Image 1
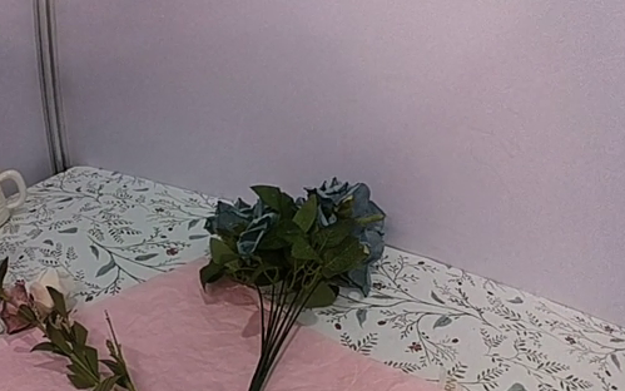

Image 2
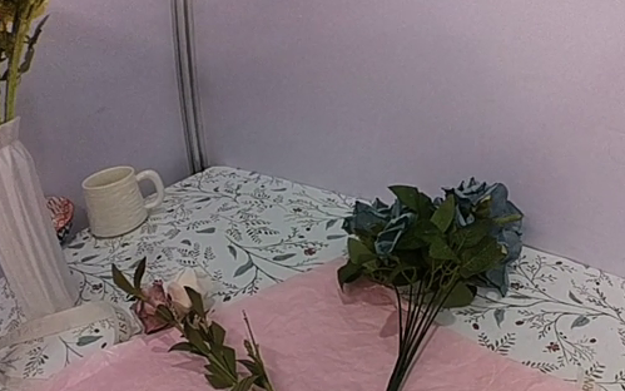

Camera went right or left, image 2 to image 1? right
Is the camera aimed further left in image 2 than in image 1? yes
